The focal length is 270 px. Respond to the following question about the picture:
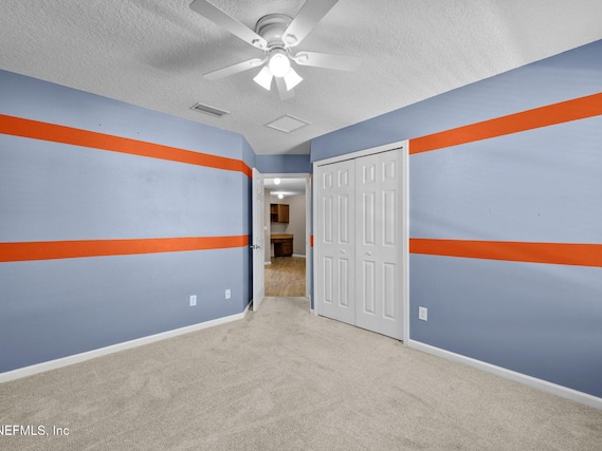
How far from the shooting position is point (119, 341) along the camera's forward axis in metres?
2.67

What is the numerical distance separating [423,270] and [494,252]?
638 mm

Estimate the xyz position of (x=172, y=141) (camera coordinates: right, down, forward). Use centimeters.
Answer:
(-152, -100, 309)

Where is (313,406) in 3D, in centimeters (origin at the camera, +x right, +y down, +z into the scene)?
(9, 128, 189)

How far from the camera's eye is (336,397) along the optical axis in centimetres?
199

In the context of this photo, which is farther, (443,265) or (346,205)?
(346,205)

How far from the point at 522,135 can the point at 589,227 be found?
83 cm

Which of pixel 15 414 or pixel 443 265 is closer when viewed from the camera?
pixel 15 414

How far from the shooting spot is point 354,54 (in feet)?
6.62

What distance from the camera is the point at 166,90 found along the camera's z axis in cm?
251

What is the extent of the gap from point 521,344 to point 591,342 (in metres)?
0.41

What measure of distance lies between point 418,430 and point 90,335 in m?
2.89

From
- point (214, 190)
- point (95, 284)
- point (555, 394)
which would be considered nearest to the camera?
point (555, 394)

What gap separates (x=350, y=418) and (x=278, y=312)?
2260mm

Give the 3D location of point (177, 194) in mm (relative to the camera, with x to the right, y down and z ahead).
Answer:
(-1488, -369, 3124)

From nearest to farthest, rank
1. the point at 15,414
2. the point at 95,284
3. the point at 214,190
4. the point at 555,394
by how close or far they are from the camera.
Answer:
1. the point at 15,414
2. the point at 555,394
3. the point at 95,284
4. the point at 214,190

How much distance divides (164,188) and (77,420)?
7.15ft

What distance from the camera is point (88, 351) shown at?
8.11 ft

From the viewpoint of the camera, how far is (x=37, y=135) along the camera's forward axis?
224 centimetres

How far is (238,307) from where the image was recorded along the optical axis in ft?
11.9

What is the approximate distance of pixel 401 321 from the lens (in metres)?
2.98

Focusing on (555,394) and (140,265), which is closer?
(555,394)

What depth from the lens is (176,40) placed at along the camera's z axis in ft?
5.97
